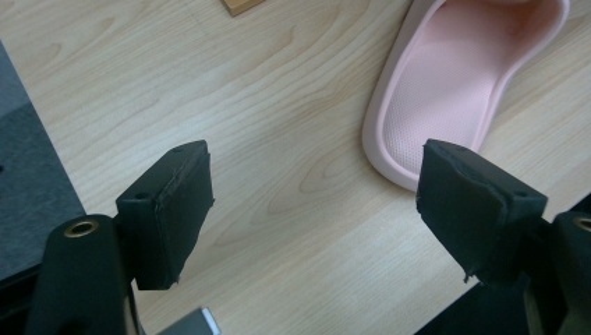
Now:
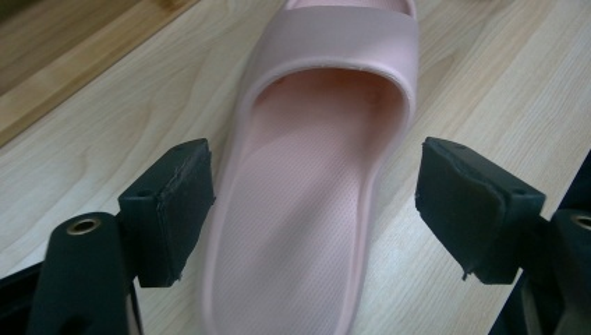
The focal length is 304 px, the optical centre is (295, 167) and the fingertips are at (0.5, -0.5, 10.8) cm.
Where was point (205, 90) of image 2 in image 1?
[379, 5]
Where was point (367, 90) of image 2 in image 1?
[509, 25]
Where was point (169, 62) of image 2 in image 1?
out of view
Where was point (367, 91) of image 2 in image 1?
[509, 24]
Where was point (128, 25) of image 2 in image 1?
out of view
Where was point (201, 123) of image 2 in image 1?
[374, 27]
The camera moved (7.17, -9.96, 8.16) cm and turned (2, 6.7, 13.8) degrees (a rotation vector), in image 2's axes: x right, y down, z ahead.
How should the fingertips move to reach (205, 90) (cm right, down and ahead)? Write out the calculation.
Same point in image 1: (379, 5)
Lens distortion: small
With the camera's turn undone = (379, 5) rotated by (-2, -6.7, -13.8) degrees = (303, 10)
Shift in x = 303 - 205 = 98 px
Pixels from centre = 303 - 295 = 8 px
Depth = (focal length · move right - pixels from centre · move ahead) / shift = (304 · 7.17 - 8 · 8.16) / 98 = (2179.68 - 65.28) / 98 = 2114.4 / 98 = 21.6 cm
Right of the camera = (x - centre x) · depth / focal length = (205 - 295) · 21.6 / 304 = -6.4 cm
Down from the camera = (y - centre y) · depth / focal length = (90 - 167) · 21.6 / 304 = -5.5 cm
From the fingertips = (right, down, depth) - fingertips = (-6.4, -5.5, 21.6) - (0.5, -0.5, 10.8) = (-6.9, -5.0, 10.8) cm
Would closing now pinch that exact spot? no
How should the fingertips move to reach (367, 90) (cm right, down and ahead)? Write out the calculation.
Same point in image 1: (509, 25)
Lens distortion: small
With the camera's turn undone = (509, 25) rotated by (-2, -6.7, -13.8) degrees = (422, 7)
Shift in y = 7 - 90 = -83 px
Pixels from centre = 7 - 167 = -160 px
Depth = (focal length · move down - pixels from centre · move ahead) / shift = (304 · (-9.96) - (-160) · 8.16) / (-83) = (-3027.84 - (-1305.6)) / (-83) = -1722.24 / (-83) = 20.7 cm
Right of the camera = (x - centre x) · depth / focal length = (367 - 295) · 20.7 / 304 = 4.9 cm
Down from the camera = (y - centre y) · depth / focal length = (90 - 167) · 20.7 / 304 = -5.2 cm
From the fingertips = (right, down, depth) - fingertips = (4.9, -5.2, 20.7) - (0.5, -0.5, 10.8) = (4.4, -4.7, 9.9) cm
Would closing now pinch that exact spot? no
